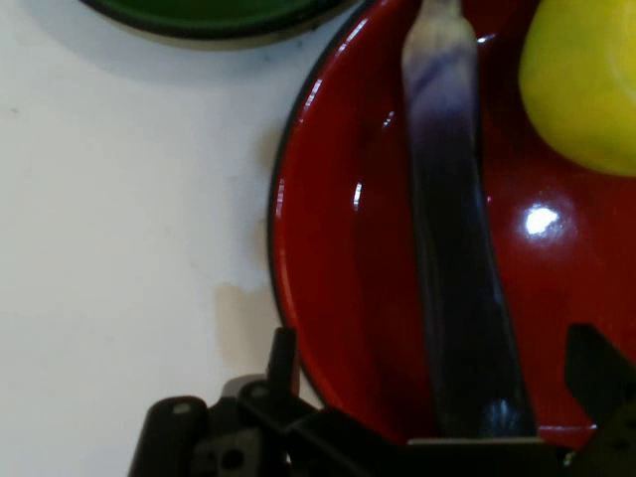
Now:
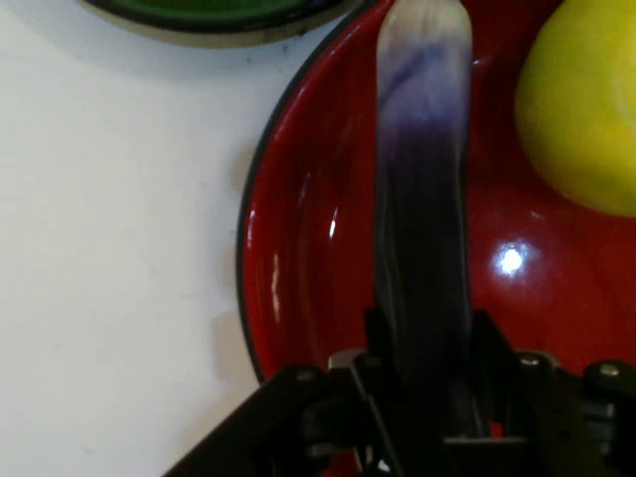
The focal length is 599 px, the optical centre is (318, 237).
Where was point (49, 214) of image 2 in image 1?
[96, 215]
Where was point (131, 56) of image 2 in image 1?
[157, 62]
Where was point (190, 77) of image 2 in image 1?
[213, 77]
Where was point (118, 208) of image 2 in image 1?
[158, 205]
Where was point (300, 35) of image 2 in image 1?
[313, 29]
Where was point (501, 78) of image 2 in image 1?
[506, 53]
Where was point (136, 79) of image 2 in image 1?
[164, 84]
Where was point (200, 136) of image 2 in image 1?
[226, 132]
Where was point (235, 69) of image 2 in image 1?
[253, 66]
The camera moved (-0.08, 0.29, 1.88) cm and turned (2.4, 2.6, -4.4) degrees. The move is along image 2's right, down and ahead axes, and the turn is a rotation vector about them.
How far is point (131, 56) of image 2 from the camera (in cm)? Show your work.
Same point in image 1: (157, 62)
Lens distortion: small
Corrected for the turn = (157, 62) rotated by (-2.4, -2.6, 4.4) degrees = (143, 74)
Disparity in y = 74 - 56 = 18 px
Pixels from centre = 74 - 237 = -163 px
Depth = (focal length * move down - pixels from centre * move ahead) / disparity = (599 * 0.29 - (-163) * 1.88) / 18 = (173.71 - (-306.44)) / 18 = 480.15 / 18 = 26.7 cm
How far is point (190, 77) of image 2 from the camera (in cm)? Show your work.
Same point in image 1: (213, 77)
Lens distortion: small
Corrected for the turn = (213, 77) rotated by (-2.4, -2.6, 4.4) degrees = (198, 94)
Disparity in y = 94 - 77 = 17 px
Pixels from centre = 94 - 237 = -143 px
Depth = (focal length * move down - pixels from centre * move ahead) / disparity = (599 * 0.29 - (-143) * 1.88) / 17 = (173.71 - (-268.84)) / 17 = 442.55 / 17 = 26.0 cm
